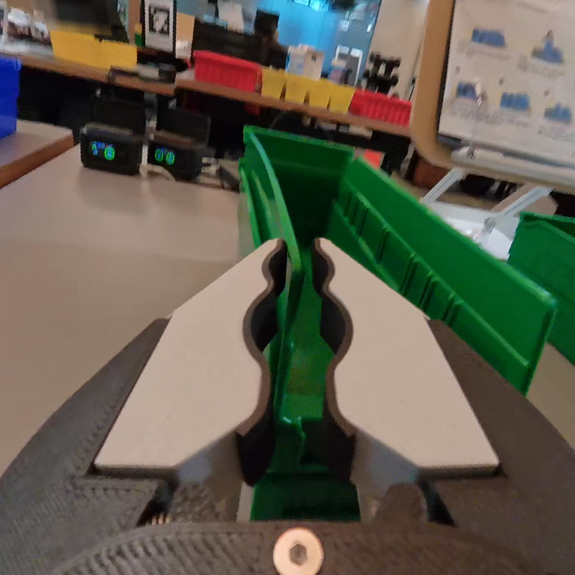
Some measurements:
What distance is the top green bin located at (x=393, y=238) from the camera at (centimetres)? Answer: ~27.0 centimetres
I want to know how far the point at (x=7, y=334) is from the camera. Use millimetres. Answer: ~272 millimetres
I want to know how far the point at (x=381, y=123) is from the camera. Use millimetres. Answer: ~1786 millimetres
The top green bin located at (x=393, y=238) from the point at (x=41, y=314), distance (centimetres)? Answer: ~24.9 centimetres
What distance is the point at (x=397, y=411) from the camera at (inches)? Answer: ~2.9 inches
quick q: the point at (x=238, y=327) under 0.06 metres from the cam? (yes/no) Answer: No
